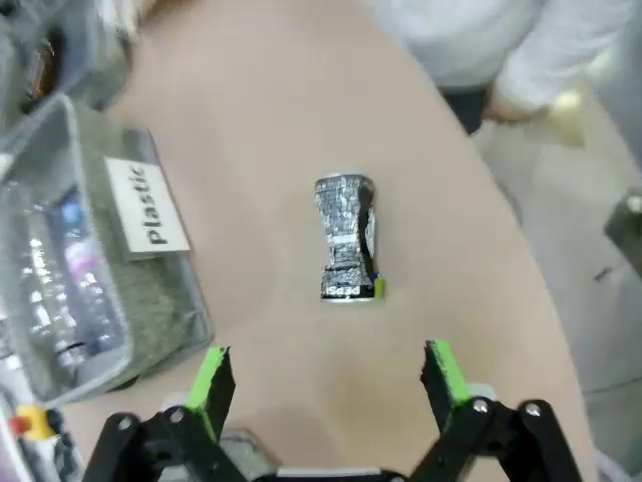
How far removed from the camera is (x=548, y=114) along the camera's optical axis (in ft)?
3.848

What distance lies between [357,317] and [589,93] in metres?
1.564

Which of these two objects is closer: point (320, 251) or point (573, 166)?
point (320, 251)

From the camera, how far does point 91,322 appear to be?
362 mm

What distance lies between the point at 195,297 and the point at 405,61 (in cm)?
33.4

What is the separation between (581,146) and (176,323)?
4.918 ft

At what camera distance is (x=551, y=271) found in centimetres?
110.7

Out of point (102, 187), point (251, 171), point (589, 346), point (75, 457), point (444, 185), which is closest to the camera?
point (102, 187)

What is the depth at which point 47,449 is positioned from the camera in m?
0.507

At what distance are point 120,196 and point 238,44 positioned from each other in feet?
0.782

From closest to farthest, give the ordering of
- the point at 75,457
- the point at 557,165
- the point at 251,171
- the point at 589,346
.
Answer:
the point at 251,171
the point at 75,457
the point at 589,346
the point at 557,165

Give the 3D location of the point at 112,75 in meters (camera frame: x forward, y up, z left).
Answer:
(0.382, 0.227, 0.273)

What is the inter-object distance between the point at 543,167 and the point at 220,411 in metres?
1.395

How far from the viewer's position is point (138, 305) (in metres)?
0.266

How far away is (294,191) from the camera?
1.151ft

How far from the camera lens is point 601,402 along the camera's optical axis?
99.7cm

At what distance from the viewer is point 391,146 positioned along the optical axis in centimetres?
34.1

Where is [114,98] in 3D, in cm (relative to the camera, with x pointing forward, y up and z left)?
(41.3, 20.6, 28.4)

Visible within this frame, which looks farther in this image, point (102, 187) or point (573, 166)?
point (573, 166)

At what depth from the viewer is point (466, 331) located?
0.306 meters

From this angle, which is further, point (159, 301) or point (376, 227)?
point (376, 227)

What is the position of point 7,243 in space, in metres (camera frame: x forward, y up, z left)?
(0.336, 0.007, 0.398)

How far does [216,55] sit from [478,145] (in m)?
1.090
